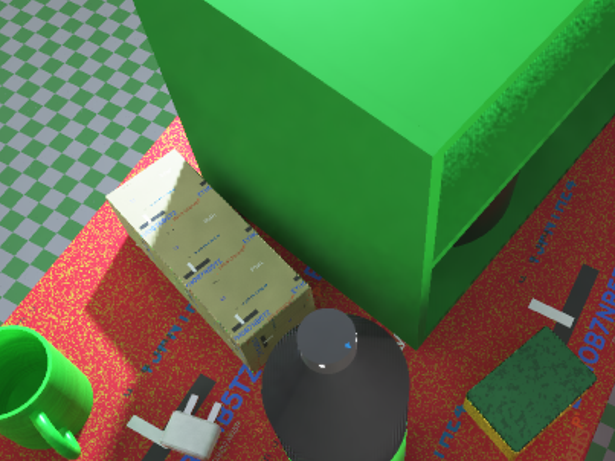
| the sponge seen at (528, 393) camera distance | 65 centimeters |
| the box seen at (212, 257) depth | 70 centimeters |
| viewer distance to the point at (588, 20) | 67 centimeters |
